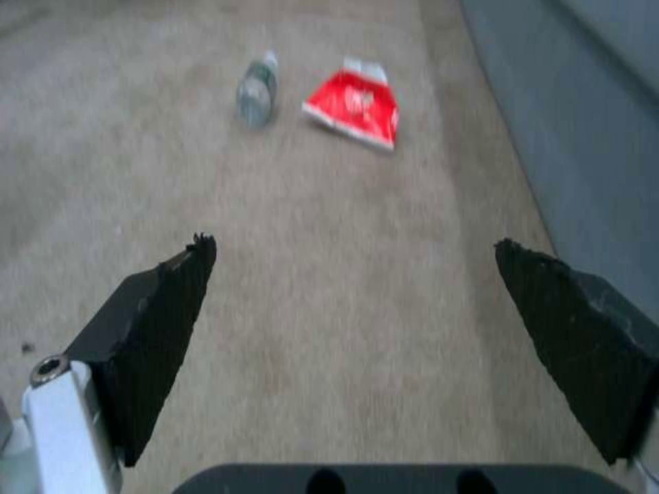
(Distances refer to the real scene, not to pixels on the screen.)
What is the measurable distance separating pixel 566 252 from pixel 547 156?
0.122 m

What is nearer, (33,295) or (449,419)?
(449,419)

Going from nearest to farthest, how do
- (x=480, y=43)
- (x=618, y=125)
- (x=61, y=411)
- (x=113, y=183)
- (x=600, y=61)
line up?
(x=61, y=411) → (x=618, y=125) → (x=600, y=61) → (x=113, y=183) → (x=480, y=43)

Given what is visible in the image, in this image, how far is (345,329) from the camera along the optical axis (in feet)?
1.187

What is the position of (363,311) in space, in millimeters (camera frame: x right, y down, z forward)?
(37, 51, 376)

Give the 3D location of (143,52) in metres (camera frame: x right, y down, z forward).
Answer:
(-0.416, -0.333, 0.741)

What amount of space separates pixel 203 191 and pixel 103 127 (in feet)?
0.762

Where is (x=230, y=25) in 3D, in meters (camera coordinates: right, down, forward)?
(-0.261, -0.441, 0.868)

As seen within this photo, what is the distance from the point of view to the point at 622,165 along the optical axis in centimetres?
33.8

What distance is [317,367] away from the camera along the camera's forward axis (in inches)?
13.18

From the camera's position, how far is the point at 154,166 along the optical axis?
507 mm

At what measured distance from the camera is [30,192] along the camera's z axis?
0.457 meters

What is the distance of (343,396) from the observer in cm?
31.9

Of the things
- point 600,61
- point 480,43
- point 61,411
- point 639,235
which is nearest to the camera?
point 61,411

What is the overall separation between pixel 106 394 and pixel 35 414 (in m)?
0.011

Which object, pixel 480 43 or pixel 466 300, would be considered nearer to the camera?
pixel 466 300

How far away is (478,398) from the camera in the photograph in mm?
326

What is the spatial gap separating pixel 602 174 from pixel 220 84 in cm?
63.2

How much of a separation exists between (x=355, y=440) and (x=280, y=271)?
0.563ft

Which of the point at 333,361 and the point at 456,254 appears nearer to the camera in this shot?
the point at 333,361

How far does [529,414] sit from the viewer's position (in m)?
0.320

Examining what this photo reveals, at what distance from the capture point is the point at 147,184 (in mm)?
481

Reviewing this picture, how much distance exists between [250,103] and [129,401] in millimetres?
531
